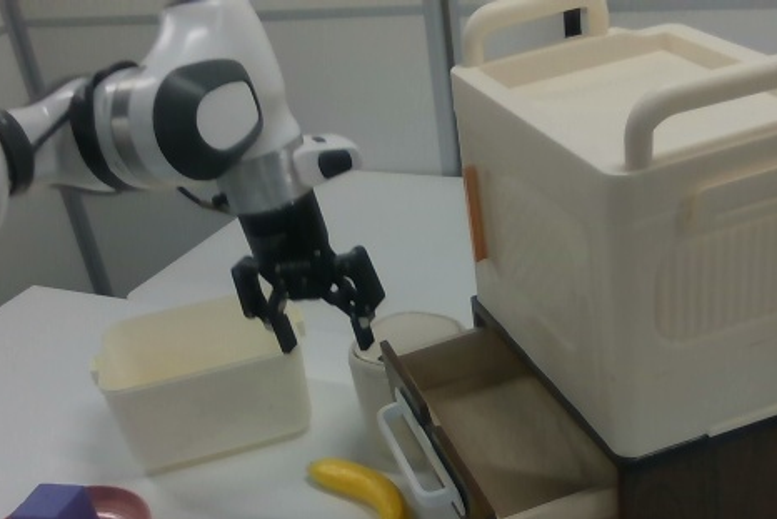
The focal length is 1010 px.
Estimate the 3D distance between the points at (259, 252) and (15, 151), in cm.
23.2
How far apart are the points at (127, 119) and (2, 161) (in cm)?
16.0
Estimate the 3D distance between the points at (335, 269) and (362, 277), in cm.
3.7
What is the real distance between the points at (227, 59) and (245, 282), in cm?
23.8
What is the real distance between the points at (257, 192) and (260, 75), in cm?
9.9
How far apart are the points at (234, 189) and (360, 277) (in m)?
0.139
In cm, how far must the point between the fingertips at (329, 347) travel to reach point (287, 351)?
4.5
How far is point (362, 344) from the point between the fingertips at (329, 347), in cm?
4.9
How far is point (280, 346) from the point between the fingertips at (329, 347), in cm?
5.1
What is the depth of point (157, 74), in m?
0.782
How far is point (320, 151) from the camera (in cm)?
90.5
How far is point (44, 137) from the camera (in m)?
0.809
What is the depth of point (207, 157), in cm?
79.7
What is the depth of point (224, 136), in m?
0.803
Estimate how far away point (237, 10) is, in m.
0.830
